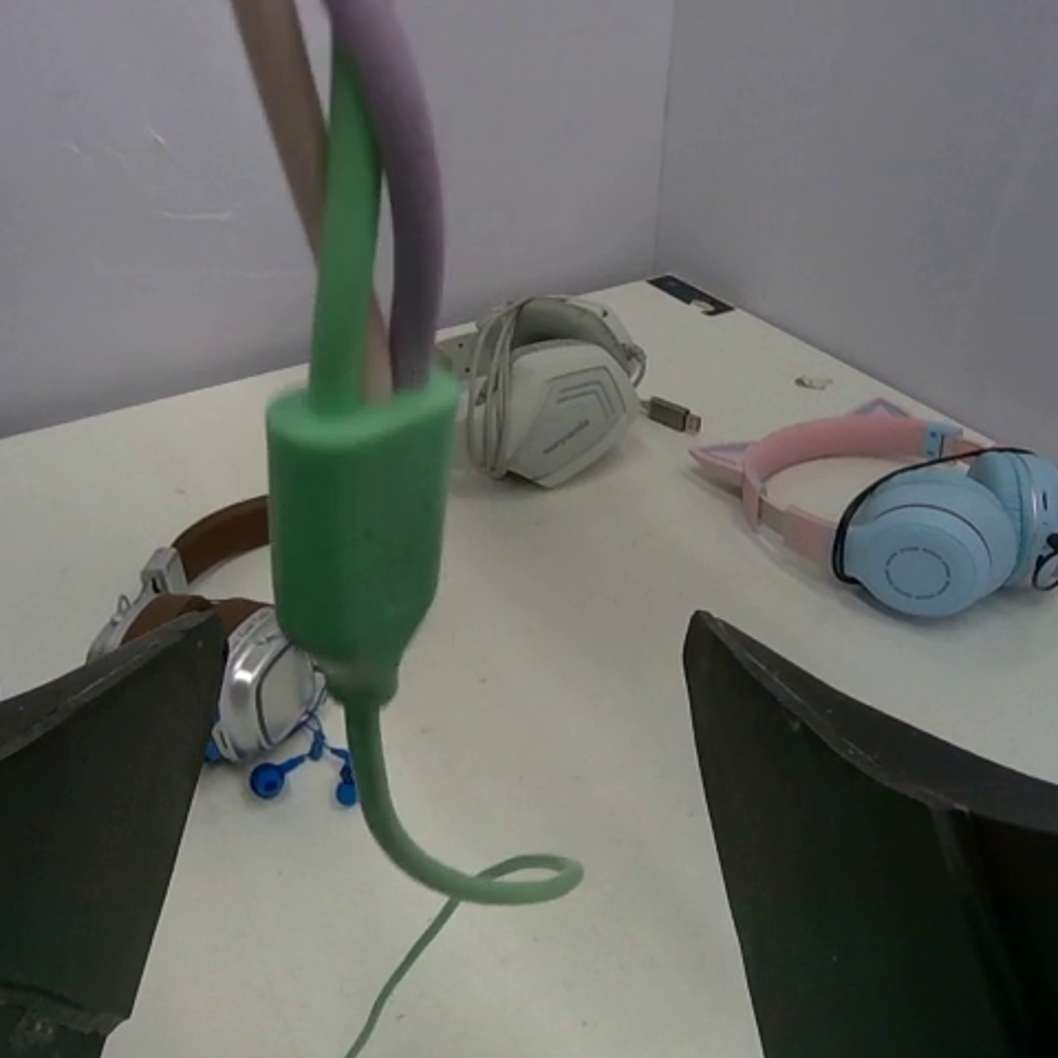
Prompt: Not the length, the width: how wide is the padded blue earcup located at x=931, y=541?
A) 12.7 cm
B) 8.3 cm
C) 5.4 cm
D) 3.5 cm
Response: B) 8.3 cm

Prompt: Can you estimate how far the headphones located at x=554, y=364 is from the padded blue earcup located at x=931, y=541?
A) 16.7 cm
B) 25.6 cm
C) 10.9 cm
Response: B) 25.6 cm

